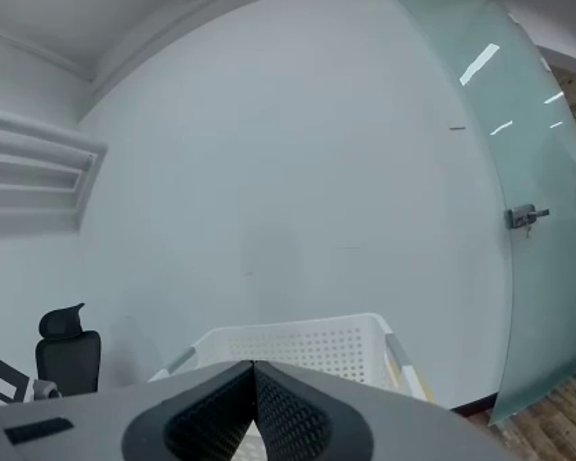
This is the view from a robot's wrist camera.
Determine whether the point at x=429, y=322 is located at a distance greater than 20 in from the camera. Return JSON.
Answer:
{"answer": true}
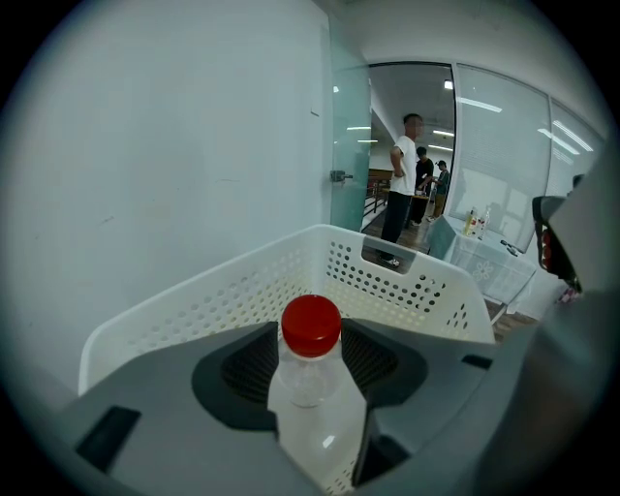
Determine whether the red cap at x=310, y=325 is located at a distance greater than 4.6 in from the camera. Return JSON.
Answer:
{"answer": false}
